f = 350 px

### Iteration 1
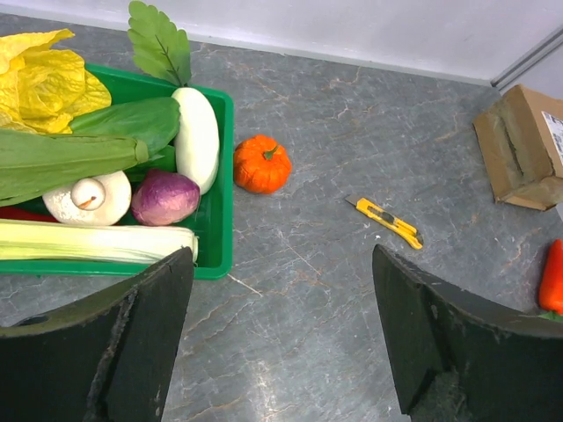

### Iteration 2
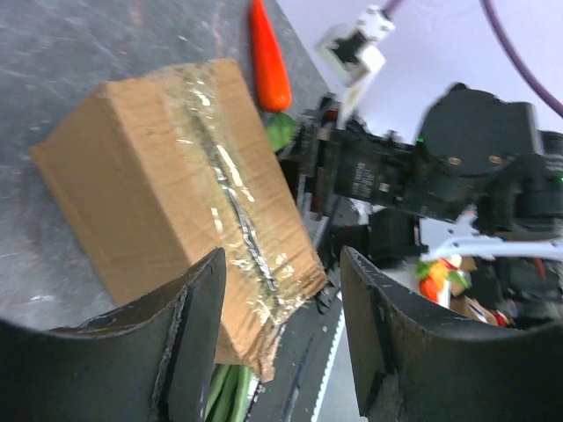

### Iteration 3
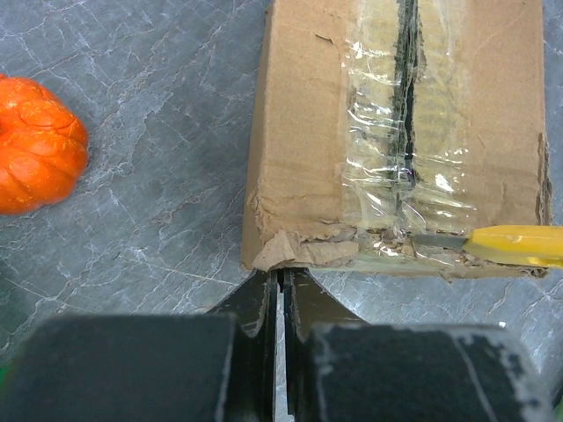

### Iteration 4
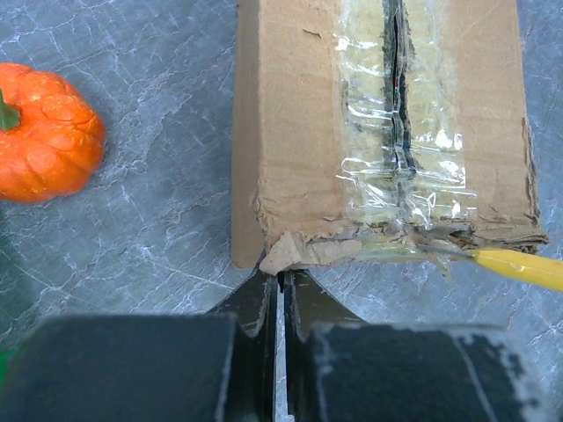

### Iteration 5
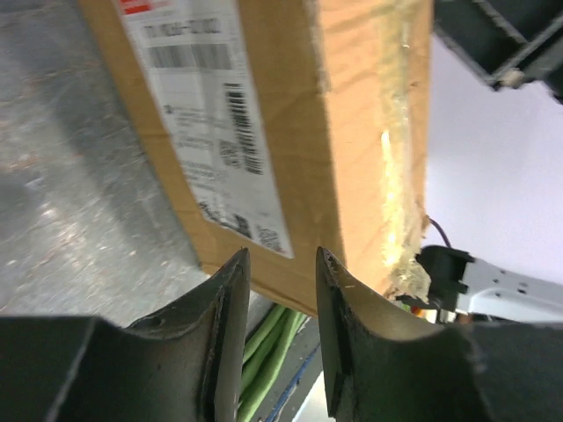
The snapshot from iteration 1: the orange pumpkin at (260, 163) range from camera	17.4 inches
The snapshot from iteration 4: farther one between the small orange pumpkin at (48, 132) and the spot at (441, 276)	the spot at (441, 276)
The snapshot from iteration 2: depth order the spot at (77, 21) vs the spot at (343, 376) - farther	the spot at (343, 376)
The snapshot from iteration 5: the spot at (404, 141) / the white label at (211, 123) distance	3.8 inches
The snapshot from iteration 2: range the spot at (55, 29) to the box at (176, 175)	8.2 inches
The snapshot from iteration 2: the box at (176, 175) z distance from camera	8.4 inches
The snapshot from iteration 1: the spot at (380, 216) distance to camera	21.3 inches
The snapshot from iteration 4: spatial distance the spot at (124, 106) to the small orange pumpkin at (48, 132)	2.7 inches
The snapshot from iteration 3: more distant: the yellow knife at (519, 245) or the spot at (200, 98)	the spot at (200, 98)
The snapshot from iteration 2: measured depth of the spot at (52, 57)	11.4 inches
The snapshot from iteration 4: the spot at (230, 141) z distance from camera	10.0 inches
